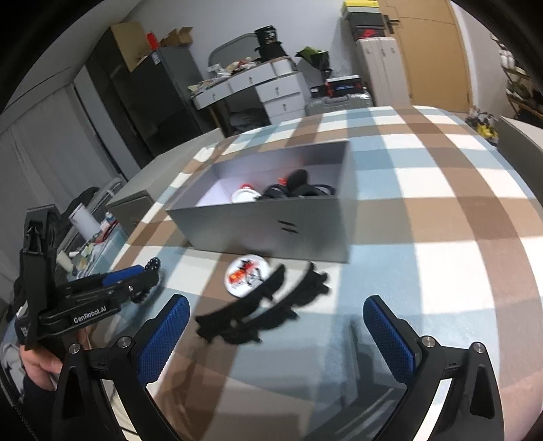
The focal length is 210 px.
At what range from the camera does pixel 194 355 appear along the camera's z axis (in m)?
0.144

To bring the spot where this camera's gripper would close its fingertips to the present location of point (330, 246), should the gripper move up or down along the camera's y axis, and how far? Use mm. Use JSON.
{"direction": "up", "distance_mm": 28}

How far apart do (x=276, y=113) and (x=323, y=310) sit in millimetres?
1739

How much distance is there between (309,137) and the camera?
390 millimetres

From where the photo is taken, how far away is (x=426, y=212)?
6.42 inches

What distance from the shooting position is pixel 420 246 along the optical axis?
144 millimetres

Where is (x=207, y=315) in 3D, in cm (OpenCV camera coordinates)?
(-5.8, 6.6, 15.7)

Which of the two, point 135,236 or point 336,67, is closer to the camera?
point 135,236

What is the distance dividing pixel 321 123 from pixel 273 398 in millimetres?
514

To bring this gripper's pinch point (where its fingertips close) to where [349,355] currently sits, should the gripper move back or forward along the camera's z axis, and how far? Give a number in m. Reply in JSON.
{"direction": "back", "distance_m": 0.018}

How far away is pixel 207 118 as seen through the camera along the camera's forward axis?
69.86 inches

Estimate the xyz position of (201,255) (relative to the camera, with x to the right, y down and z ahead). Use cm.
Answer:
(-8.9, 2.4, 23.3)

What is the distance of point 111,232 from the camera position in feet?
2.471

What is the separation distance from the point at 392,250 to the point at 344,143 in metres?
0.107

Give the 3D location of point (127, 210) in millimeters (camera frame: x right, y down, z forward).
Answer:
(-482, -82, 543)

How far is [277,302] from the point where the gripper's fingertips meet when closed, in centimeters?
2.1

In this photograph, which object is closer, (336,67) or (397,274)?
(397,274)

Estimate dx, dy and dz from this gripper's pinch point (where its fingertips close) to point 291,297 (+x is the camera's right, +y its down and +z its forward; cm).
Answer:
(0.9, 0.8, 1.7)

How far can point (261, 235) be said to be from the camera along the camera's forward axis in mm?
173

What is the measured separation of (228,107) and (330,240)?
232.2 cm

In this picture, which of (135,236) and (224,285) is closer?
(224,285)

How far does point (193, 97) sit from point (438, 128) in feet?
6.498

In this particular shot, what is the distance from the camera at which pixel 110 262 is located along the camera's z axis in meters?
0.664

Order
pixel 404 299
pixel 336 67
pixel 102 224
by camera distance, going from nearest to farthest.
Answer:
1. pixel 404 299
2. pixel 102 224
3. pixel 336 67

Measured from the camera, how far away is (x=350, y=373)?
0.102 m

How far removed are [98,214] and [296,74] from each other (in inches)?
74.45

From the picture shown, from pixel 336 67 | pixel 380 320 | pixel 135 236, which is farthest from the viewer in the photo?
pixel 336 67
